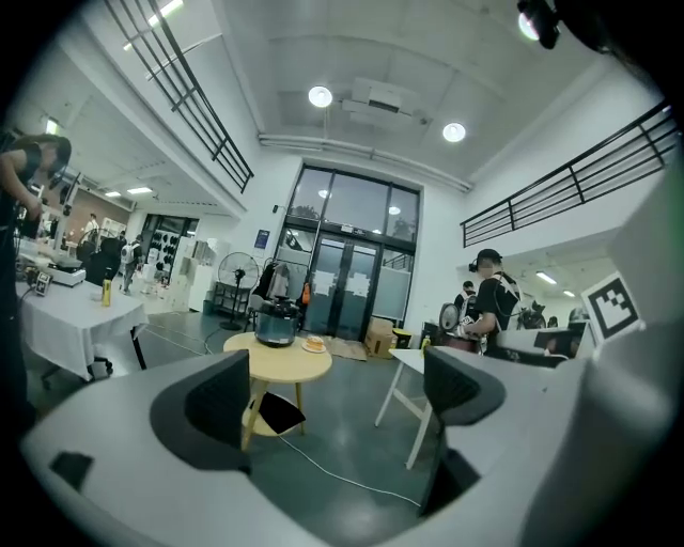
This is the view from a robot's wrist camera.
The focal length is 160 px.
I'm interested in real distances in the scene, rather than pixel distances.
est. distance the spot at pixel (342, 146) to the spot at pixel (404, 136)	5.4 ft
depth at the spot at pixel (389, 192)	14.0 ft
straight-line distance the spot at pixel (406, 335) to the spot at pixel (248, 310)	10.1 ft
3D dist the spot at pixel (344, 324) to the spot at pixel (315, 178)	13.2 ft
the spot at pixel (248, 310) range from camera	7.2 ft
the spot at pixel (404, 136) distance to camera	10.5 ft
